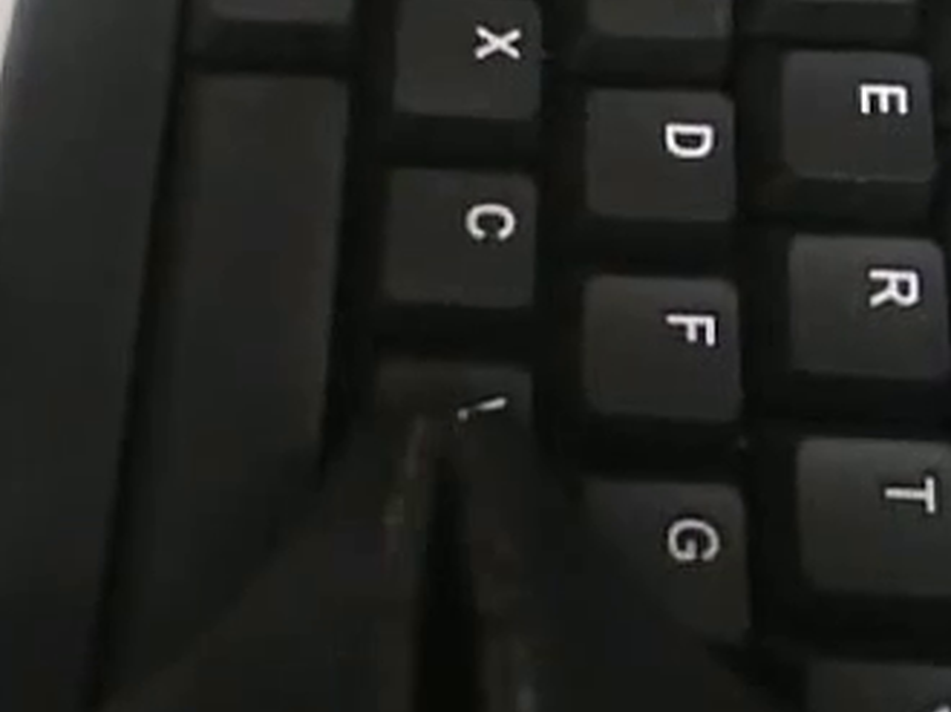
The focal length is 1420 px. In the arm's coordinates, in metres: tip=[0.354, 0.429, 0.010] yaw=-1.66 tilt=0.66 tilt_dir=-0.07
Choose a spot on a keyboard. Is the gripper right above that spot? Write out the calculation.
Keyboard: pixel (719, 18)
Spot straight below the gripper: (441, 592)
Error right in the picture ≈ 0.027 m
Error up in the picture ≈ 0.056 m
Picture right, in the arm's axes = (cos(yaw), sin(yaw)) = (cos(-1.66), sin(-1.66)) = (-0.089, -0.996)
Picture up, in the arm's axes = (-sin(yaw), cos(yaw)) = (0.996, -0.089)
Move = error right × picture right + error up × picture up = 0.027 × (-0.089, -0.996) + 0.056 × (0.996, -0.089) = (0.053, -0.032) m
Target = tip + move = (0.354, 0.429) + (0.053, -0.032) = (0.407, 0.397) m
Distance to move = √(0.053² + (-0.032)²) = 0.062 m
Lined up (within 0.02 m)? 0.062 ≥ 0.02, so no
